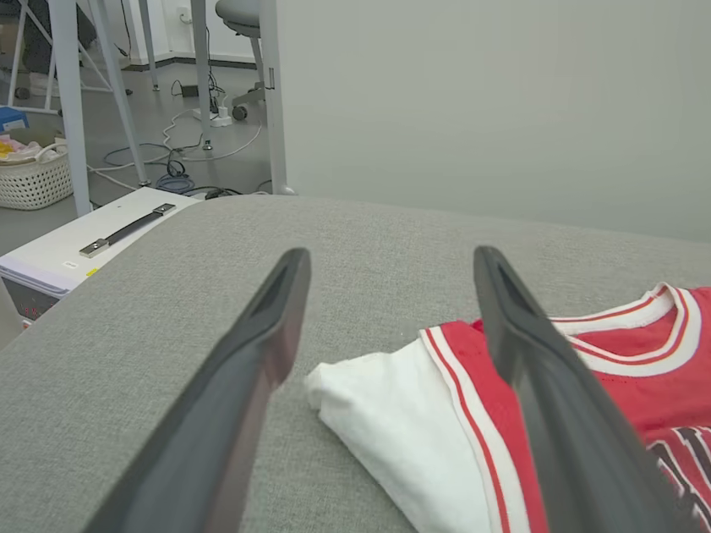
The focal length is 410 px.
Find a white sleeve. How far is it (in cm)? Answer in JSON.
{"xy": [380, 400], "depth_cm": 22.7}
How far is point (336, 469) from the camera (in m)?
0.21
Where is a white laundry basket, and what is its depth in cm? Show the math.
Position in the image: (24, 186)
Endpoints: (12, 163), (26, 209)
Apparent size = sqrt((26 - 12)^2 + (209 - 163)^2) = 48 px
Actual size ≈ 12.9 cm
Distance = focal length * actual size / apparent size = 410 * 12.9 / 48 = 110.2 cm
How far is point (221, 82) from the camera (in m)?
2.55
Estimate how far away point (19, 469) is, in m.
0.21
